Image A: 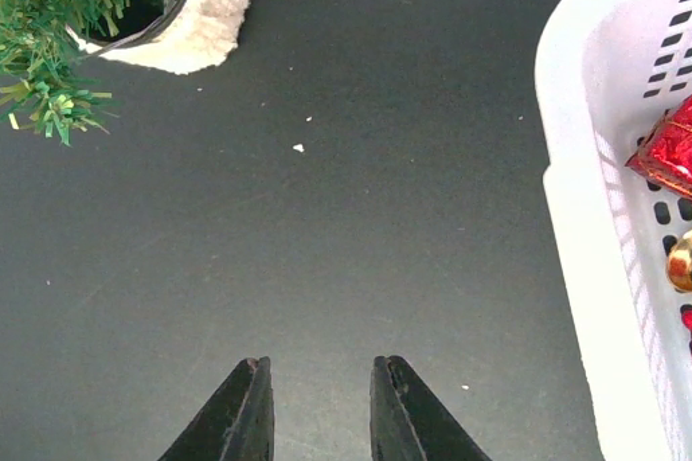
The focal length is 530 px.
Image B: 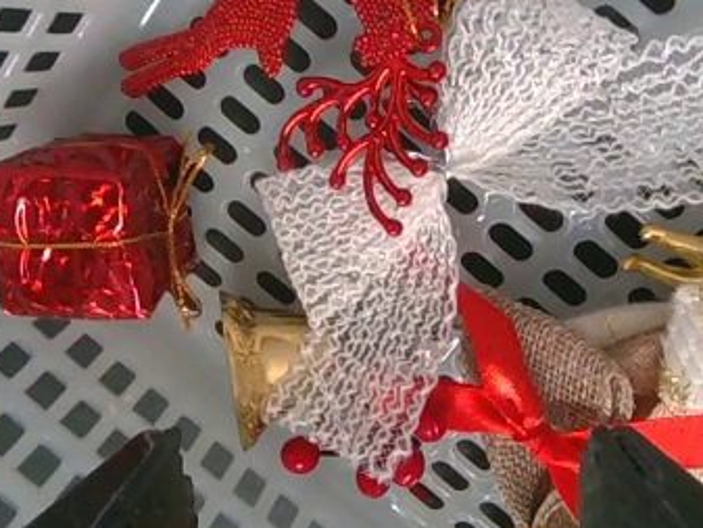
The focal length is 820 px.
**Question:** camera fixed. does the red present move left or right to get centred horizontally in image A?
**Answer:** left

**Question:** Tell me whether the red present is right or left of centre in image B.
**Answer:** left

